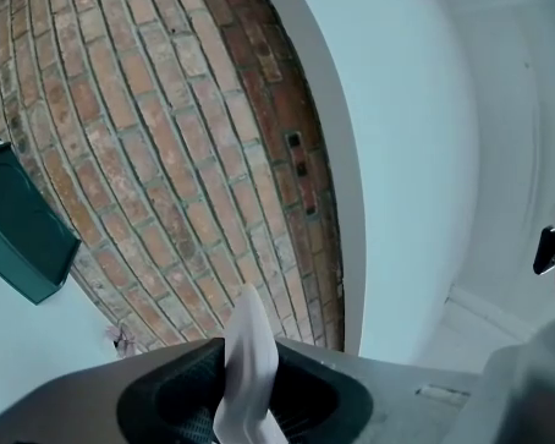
Check: the white cloth at pixel (251, 370) nearer than 15 cm to camera?
=> Yes
Please compute the straight-line distance between the white cloth at pixel (251, 370) and pixel (248, 269).
=> 42.7 cm
What's the camera depth reading for pixel (322, 119)?
=> 43.4 cm
What depth does the camera see pixel (377, 307) at?
=> 61.6 cm
Looking at this photo, what's the depth of pixel (314, 175)?
=> 53.1 cm
Need depth of pixel (141, 175) from the camera.
=> 31.7 cm
Is it more than 30 cm from the camera to pixel (248, 269)?
=> Yes
